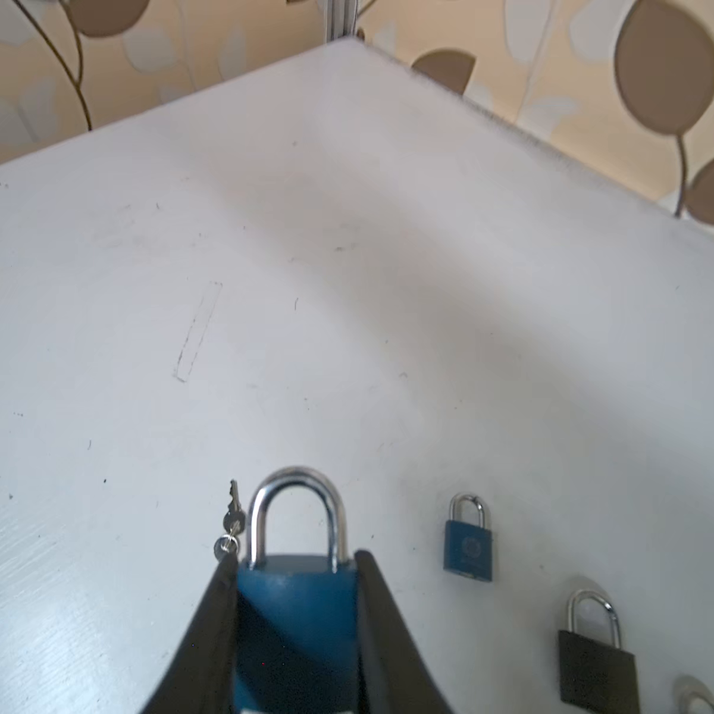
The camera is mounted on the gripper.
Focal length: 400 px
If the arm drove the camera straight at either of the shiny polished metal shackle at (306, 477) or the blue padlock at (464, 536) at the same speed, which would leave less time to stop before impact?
the shiny polished metal shackle
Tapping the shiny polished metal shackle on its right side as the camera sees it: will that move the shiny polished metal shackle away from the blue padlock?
yes
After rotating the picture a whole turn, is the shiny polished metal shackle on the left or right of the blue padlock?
left
